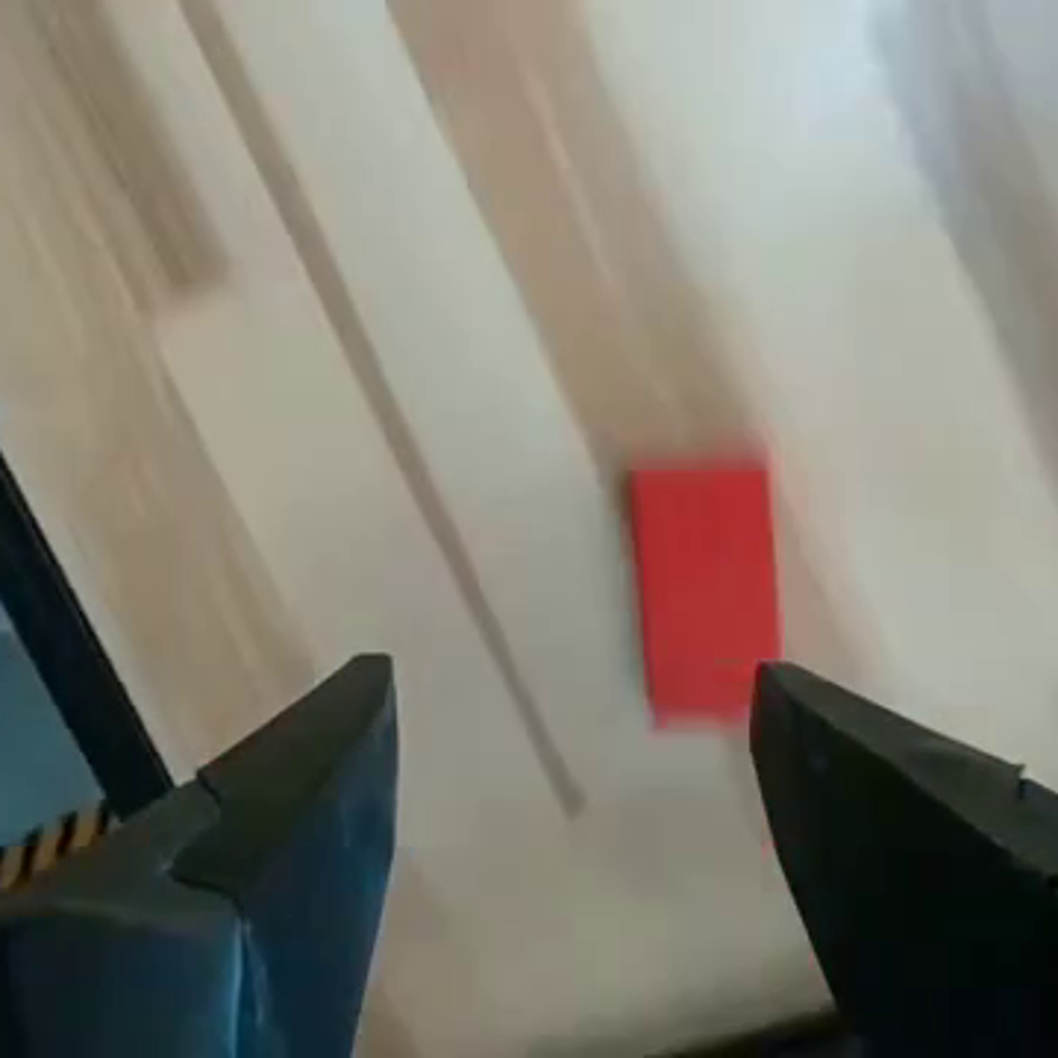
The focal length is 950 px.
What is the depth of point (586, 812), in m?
0.24
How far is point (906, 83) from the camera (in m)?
0.20
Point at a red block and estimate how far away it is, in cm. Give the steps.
Position in the image: (697, 501)
Opposite edges: (698, 461), (713, 725)
Size in the image = √((713 - 698)² + (725 - 461)²) = 264 px
Physical size ≈ 6.4 cm
Depth = focal length · physical size / size in the image = 950 · 6.4 / 264 = 23.0 cm
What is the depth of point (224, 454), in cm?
24.2
